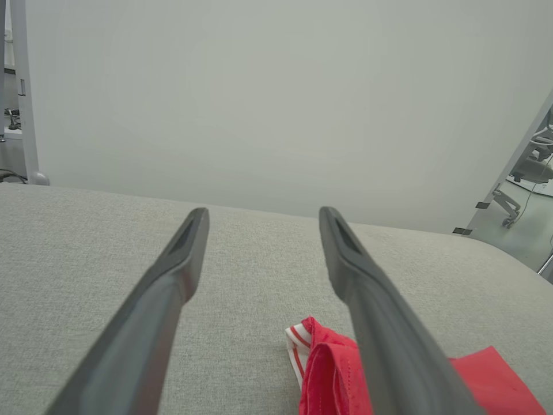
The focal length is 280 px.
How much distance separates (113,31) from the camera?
509 millimetres

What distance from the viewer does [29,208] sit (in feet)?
1.111

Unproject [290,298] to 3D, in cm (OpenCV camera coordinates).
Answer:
(1.5, 10.0, 31.7)

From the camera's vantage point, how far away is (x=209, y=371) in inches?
8.89

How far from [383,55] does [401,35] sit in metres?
0.050

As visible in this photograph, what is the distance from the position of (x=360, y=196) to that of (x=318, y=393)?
2.092 ft

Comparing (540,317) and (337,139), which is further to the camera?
(337,139)

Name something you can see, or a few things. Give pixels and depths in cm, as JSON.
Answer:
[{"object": "garment", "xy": [330, 369], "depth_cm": 19.6}]

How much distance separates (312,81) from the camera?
24.10 inches

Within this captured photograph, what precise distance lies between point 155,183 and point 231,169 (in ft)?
0.640

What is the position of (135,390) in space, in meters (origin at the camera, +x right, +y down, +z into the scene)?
(-0.028, 0.036, 0.054)

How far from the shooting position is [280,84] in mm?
605

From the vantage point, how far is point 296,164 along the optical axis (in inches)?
27.76

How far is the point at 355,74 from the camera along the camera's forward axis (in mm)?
618

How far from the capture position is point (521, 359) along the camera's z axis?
0.336m

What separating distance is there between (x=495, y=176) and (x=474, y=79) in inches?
11.61

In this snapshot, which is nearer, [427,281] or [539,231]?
[427,281]

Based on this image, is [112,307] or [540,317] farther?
[540,317]
